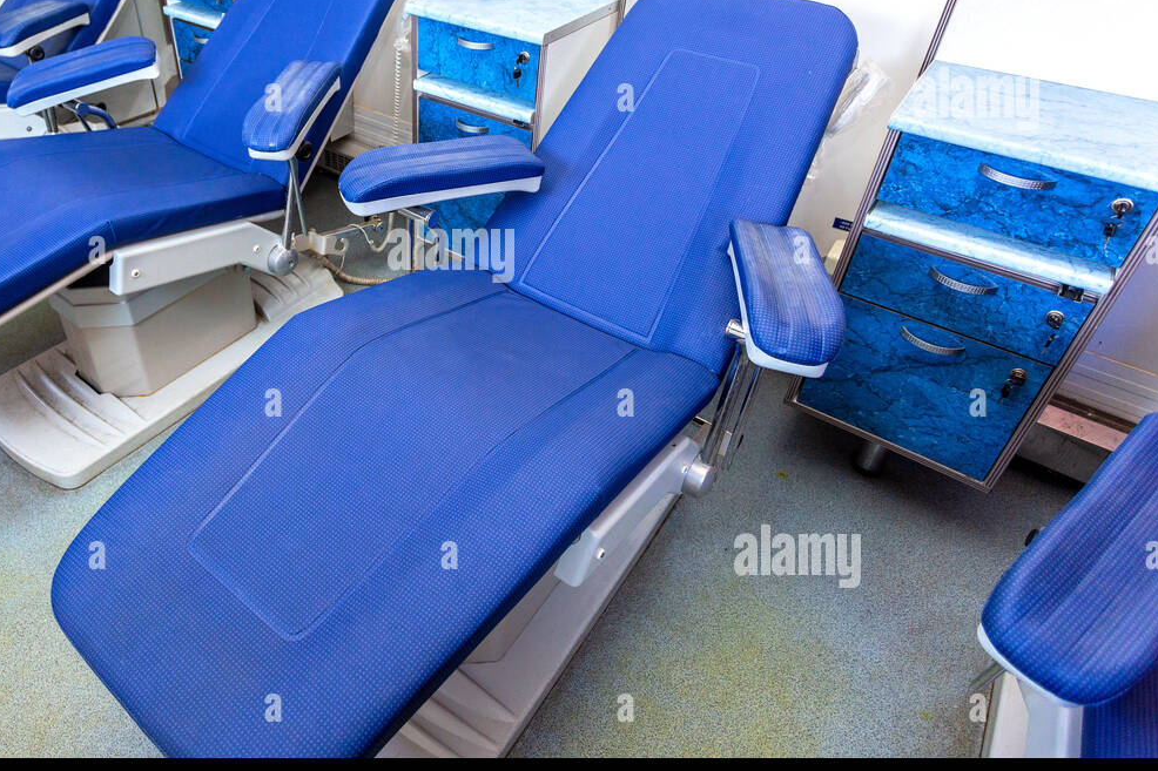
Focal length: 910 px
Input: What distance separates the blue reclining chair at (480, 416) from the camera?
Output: 49.7 inches
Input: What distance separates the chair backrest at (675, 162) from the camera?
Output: 62.2 inches
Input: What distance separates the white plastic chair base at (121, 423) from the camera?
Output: 73.1 inches
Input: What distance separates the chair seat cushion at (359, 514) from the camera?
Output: 46.0 inches
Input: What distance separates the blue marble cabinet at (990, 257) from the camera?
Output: 58.1 inches
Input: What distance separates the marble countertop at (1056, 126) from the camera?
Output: 58.4 inches
